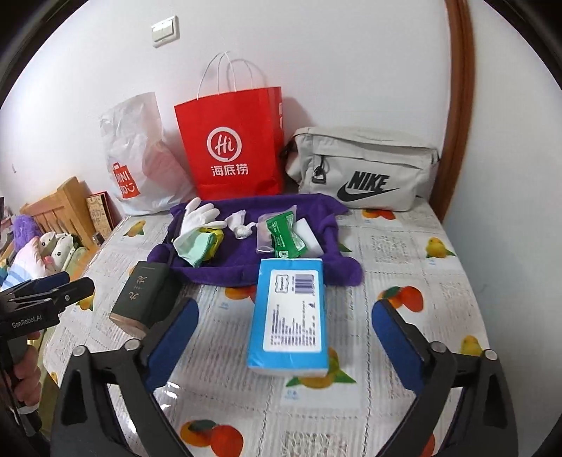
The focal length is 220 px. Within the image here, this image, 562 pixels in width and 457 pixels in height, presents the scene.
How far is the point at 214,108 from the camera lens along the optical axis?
38.5 centimetres

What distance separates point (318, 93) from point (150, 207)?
1.726ft

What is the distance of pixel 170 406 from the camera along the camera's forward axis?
19.5cm

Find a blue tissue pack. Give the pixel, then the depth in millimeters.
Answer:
[292,309], 250 millimeters

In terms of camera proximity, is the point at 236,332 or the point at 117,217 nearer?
the point at 236,332

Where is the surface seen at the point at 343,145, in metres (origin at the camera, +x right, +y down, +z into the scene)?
(0.124, -0.199, 0.421)

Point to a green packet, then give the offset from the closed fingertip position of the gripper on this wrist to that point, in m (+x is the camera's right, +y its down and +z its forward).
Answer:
(286, 237), offset (0.001, -0.039, 0.235)

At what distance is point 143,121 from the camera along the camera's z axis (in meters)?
0.361

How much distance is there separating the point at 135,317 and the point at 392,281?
1.339ft

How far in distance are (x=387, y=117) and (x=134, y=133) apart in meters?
0.634

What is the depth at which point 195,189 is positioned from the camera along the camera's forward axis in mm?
558

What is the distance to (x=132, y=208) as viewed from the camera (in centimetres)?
51.3

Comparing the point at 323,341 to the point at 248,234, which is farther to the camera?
the point at 248,234

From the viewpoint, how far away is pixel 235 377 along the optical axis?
0.777ft

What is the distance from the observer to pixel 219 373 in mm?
240

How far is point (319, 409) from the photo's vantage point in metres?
0.200

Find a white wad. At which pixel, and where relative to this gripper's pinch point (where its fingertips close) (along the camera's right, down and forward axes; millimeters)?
(240, 229), offset (-91, -56, 294)

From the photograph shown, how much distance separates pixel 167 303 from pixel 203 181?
33.4 centimetres

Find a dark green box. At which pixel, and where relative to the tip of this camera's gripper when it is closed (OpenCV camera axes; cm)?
[142, 297], offset (-21.4, 5.0, 13.2)

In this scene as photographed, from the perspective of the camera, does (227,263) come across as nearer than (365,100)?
Yes

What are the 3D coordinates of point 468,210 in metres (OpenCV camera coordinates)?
(0.515, -0.080, 0.443)

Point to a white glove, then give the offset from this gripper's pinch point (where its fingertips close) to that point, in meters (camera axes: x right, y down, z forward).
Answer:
(201, 216), offset (-0.166, -0.080, 0.273)

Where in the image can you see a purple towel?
(245, 260)
